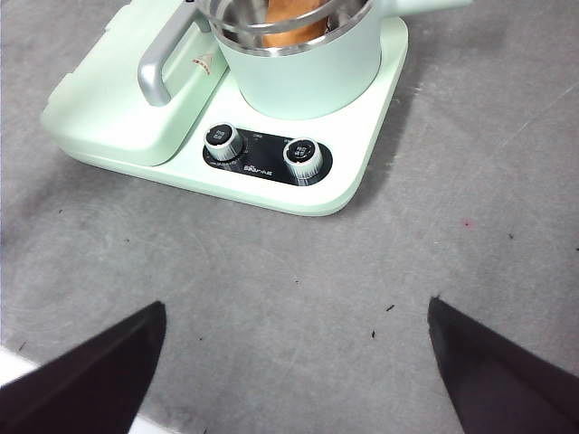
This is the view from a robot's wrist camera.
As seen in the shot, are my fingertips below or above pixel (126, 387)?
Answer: above
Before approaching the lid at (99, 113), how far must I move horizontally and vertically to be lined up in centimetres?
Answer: left by 20.5; up by 1.7
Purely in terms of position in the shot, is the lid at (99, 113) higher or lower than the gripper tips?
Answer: higher
